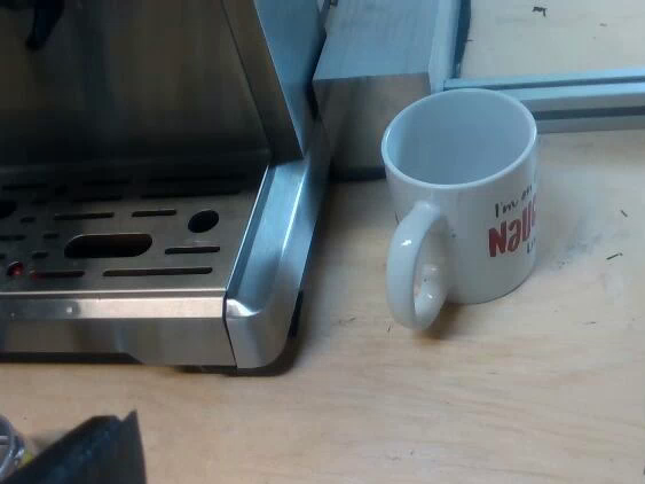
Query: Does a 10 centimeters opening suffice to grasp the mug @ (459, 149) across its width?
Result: yes
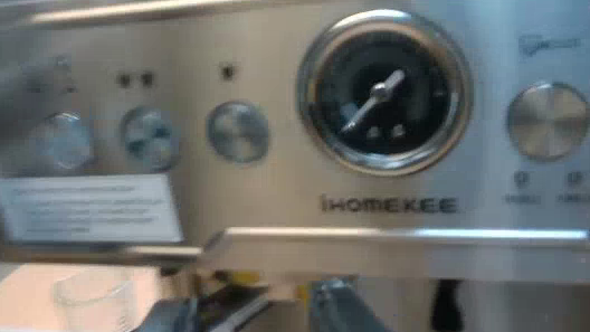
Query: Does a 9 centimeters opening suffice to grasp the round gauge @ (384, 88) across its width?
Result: yes
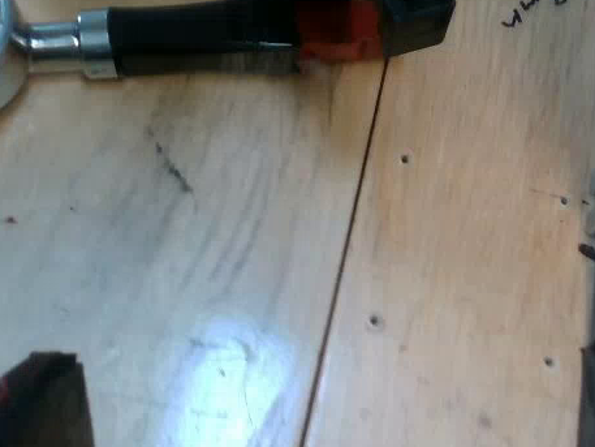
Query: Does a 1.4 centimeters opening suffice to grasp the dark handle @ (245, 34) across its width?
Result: no
